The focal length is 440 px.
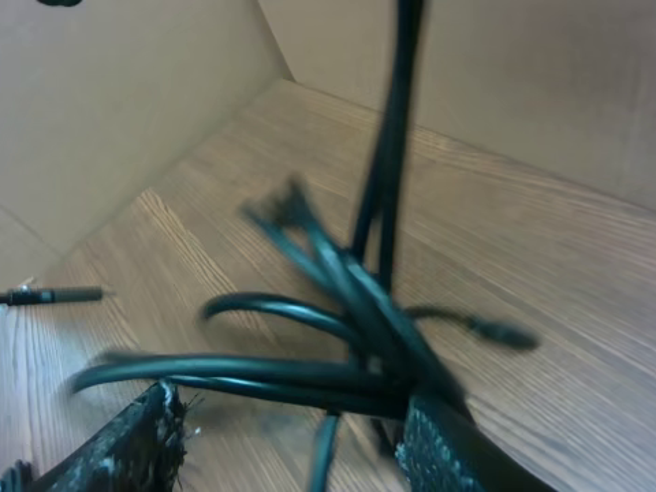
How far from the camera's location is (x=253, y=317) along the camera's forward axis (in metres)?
0.595

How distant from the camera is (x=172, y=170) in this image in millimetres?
929

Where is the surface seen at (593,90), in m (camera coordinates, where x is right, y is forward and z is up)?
(0.257, 0.442, 0.151)

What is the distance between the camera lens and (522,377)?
1.406ft

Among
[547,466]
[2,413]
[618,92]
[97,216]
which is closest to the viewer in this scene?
[547,466]

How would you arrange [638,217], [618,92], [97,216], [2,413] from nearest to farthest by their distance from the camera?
[618,92] < [638,217] < [2,413] < [97,216]

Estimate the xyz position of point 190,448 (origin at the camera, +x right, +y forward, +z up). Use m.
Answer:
(-0.160, 0.506, -0.237)

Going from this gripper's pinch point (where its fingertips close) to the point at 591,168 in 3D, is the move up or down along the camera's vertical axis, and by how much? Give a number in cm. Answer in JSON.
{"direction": "up", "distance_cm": 12.1}

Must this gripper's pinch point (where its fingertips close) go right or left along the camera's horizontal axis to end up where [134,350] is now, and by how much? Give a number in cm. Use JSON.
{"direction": "left", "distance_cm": 28.1}

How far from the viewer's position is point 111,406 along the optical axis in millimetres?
589

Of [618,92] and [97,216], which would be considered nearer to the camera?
[618,92]

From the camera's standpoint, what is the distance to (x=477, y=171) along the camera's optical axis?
61.0 cm

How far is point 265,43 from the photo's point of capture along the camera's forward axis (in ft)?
3.130

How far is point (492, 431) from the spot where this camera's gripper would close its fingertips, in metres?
0.375

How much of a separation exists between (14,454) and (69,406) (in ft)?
0.314

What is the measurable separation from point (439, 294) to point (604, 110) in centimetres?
24.7

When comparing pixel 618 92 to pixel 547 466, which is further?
pixel 618 92

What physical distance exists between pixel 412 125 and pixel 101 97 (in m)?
0.565

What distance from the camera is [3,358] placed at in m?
0.744

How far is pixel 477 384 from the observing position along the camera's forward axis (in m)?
0.439

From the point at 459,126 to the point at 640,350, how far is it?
1.179 feet

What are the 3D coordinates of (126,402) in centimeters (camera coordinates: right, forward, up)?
(-27.4, 58.4, -21.2)

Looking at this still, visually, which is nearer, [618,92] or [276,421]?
[618,92]

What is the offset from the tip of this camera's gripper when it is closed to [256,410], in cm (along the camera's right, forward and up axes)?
(-7.7, 41.3, -15.6)

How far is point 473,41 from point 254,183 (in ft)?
1.378

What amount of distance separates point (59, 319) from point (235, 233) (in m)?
0.361

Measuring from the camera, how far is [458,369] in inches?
17.92
